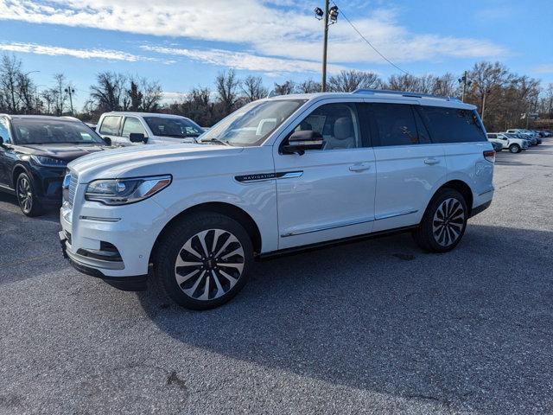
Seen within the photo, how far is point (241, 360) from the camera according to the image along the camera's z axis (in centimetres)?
282

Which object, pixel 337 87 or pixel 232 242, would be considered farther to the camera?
pixel 337 87

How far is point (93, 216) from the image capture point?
317cm

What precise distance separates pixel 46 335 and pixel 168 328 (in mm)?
921

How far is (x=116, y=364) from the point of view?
109 inches

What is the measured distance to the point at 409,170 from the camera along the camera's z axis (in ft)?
15.1

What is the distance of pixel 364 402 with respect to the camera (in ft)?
7.83

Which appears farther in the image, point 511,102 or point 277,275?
point 511,102

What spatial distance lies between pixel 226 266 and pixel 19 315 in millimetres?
1817

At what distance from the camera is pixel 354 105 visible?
4363 millimetres

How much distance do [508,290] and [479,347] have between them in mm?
1384

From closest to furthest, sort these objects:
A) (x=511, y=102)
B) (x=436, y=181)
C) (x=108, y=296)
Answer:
1. (x=108, y=296)
2. (x=436, y=181)
3. (x=511, y=102)

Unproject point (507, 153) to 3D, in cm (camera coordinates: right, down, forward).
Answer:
(1965, -459, 3412)

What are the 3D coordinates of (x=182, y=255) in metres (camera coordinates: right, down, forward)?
(-0.77, 0.40, 3.31)

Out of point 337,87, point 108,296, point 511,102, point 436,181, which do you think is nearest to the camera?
point 108,296

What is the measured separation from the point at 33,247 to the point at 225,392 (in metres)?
4.09

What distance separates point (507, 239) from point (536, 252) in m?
0.68

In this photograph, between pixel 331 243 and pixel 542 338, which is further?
pixel 331 243

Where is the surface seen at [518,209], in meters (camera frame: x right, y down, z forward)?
(4.94, 0.04, 8.21)

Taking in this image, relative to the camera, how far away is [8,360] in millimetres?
2799

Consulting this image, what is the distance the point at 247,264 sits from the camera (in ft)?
11.9

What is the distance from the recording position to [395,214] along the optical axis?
4605mm

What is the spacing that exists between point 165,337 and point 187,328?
19 cm
